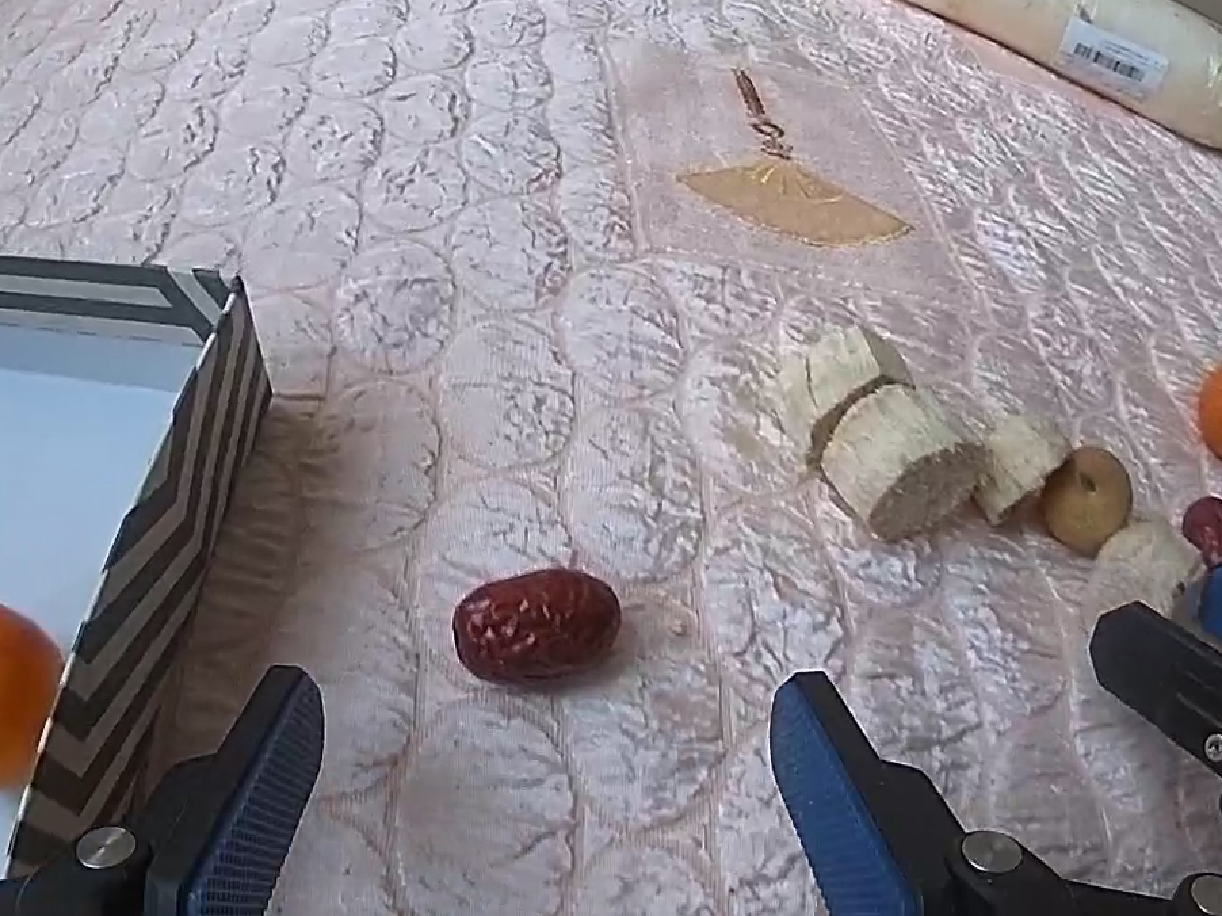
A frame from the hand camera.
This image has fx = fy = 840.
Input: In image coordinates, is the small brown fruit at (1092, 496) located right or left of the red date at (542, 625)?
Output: right
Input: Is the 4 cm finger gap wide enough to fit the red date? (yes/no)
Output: Yes.
